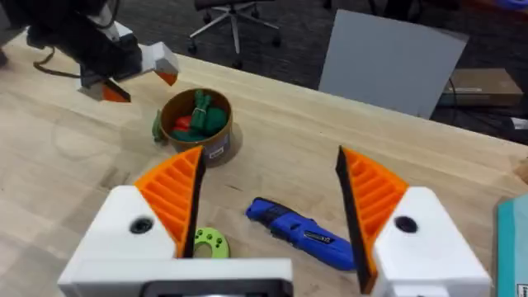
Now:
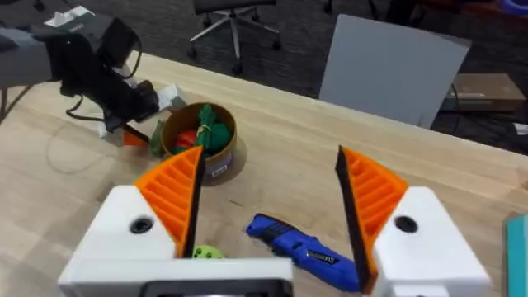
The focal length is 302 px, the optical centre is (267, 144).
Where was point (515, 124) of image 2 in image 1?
[512, 119]
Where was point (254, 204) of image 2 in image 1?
[253, 188]
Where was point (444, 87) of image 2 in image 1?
[442, 79]
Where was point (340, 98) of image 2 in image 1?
[339, 93]
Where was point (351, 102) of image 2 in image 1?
[350, 97]
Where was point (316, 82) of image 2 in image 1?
[315, 77]
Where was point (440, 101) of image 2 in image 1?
[438, 92]
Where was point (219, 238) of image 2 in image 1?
[219, 221]
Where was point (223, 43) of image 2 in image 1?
[223, 39]
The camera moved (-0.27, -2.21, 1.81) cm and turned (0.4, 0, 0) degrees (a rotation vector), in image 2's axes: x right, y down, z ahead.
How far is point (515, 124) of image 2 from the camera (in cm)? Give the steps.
Match in image 1: (512, 119)
Lens distortion: small
With the camera's turn undone = (512, 119) rotated by (-0.4, 0, 0) degrees = (512, 121)
Disparity in x = 512 - 515 = -3 px, too small to triangulate
Estimated depth: about 180.1 cm
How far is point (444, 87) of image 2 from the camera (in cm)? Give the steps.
Match in image 1: (442, 79)
Lens distortion: small
With the camera's turn undone = (442, 79) rotated by (-0.4, 0, 0) degrees = (442, 81)
Disparity in y = 81 - 87 = -6 px, too small to triangulate
Estimated depth: about 146.0 cm
